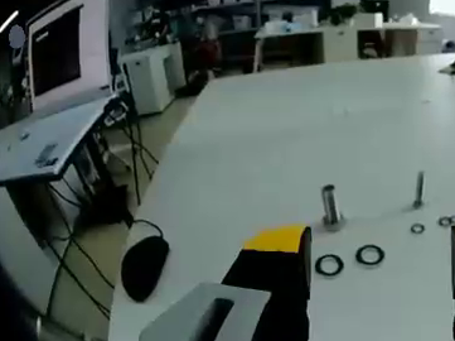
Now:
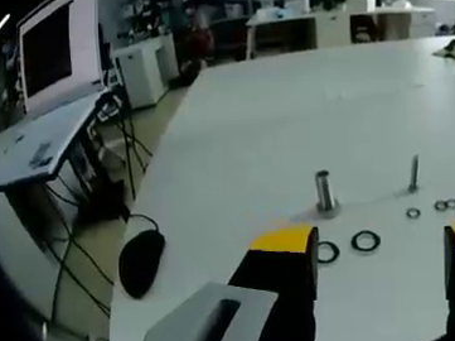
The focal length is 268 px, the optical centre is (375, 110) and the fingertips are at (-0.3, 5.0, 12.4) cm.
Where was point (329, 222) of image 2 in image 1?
[334, 236]
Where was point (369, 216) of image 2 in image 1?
[374, 231]
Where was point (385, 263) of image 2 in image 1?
[389, 277]
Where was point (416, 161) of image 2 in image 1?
[421, 177]
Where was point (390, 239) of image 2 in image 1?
[394, 253]
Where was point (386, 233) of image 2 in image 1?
[390, 247]
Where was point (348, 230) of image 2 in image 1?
[353, 244]
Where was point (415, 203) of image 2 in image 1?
[419, 219]
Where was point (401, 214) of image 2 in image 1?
[406, 229]
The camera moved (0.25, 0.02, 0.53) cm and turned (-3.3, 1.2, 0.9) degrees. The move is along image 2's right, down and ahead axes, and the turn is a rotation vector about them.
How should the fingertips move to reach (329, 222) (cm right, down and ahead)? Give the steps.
Match in image 1: (334, 236)
Lens distortion: too large to triangulate
Depth: about 33.3 cm
Right of the camera: about -6.2 cm
Down from the camera: about 15.1 cm
Offset = (right, down, depth) - fingertips = (-6.2, 15.1, 33.3) - (-0.3, 5.0, 12.4) = (-5.9, 10.1, 20.9) cm
If I closed now, would that point be between the fingertips? no
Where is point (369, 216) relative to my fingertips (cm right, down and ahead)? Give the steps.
Match in image 1: (374, 231)
Lens distortion: small
Corrected for the turn = (374, 231) rotated by (3.3, -1.2, -0.9) degrees = (370, 213)
Disparity in y = 213 - 216 = -3 px, too small to triangulate
Depth: about 34.5 cm
Right of the camera: about -0.8 cm
Down from the camera: about 14.5 cm
Offset = (right, down, depth) - fingertips = (-0.8, 14.5, 34.5) - (-0.3, 5.0, 12.4) = (-0.5, 9.5, 22.1) cm
If I closed now, would that point be between the fingertips? no
